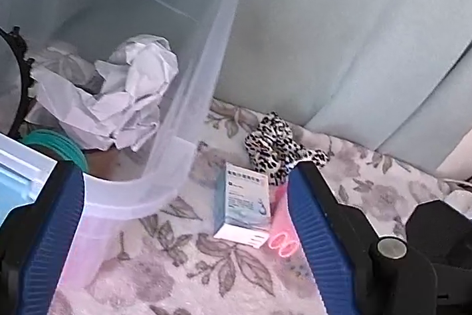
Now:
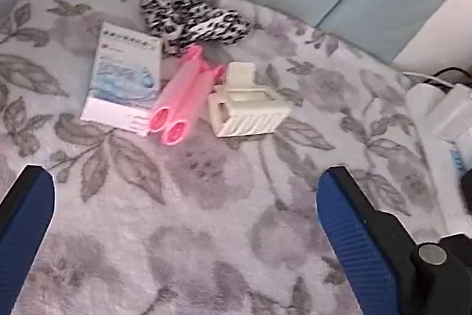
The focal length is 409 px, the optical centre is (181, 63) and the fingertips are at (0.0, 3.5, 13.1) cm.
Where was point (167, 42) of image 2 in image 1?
[270, 176]
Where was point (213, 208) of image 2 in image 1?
[306, 297]
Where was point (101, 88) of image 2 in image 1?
[232, 217]
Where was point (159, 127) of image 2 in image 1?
[276, 246]
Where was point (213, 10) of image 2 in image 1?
[302, 148]
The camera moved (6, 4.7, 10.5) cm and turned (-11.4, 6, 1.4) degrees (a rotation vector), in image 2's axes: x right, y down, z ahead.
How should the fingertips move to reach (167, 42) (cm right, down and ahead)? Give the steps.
Same point in image 1: (270, 176)
Lens distortion: too large to triangulate
Depth ≈ 32.4 cm
Right of the camera = (x - centre x) × depth / focal length = (167 - 181) × 32.4 / 409 = -1.1 cm
Down from the camera = (y - centre y) × depth / focal length = (42 - 63) × 32.4 / 409 = -1.7 cm
Offset = (right, down, depth) - fingertips = (-1.1, -1.7, 32.4) - (0.0, 3.5, 13.1) = (-1.1, -5.2, 19.3) cm
Would closing now pinch that exact spot? no
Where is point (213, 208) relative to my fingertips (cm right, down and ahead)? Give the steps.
Same point in image 1: (306, 297)
Lens distortion: too large to triangulate
Depth ≈ 24.6 cm
Right of the camera ≈ 2.0 cm
Down from the camera ≈ 9.1 cm
Offset = (right, down, depth) - fingertips = (2.0, 9.1, 24.6) - (0.0, 3.5, 13.1) = (2.0, 5.6, 11.5) cm
Would closing now pinch that exact spot? no
